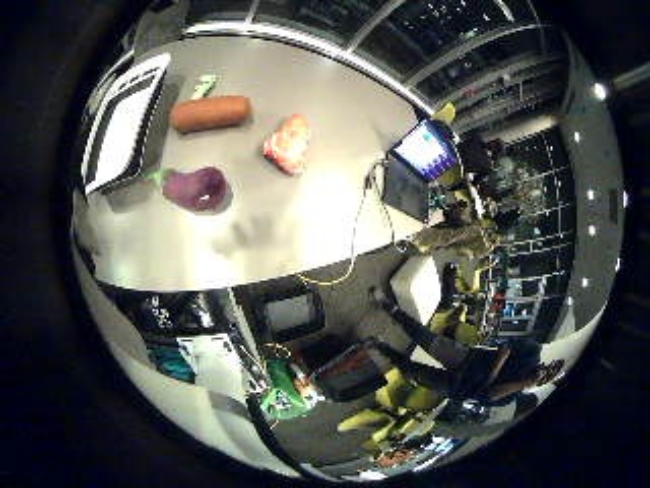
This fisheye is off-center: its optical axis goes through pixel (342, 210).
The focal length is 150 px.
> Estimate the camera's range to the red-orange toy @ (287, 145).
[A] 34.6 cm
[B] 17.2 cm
[A] 34.6 cm
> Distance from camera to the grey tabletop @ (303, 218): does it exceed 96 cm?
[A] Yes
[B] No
[B] No
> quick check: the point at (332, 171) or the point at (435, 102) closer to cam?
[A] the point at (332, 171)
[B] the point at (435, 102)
[A] the point at (332, 171)
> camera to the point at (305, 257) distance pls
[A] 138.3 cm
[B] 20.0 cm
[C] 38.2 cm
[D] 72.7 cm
[C] 38.2 cm
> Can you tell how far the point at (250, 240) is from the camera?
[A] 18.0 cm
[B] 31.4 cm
[B] 31.4 cm
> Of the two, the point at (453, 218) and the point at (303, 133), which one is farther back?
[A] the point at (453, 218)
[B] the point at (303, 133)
[A] the point at (453, 218)
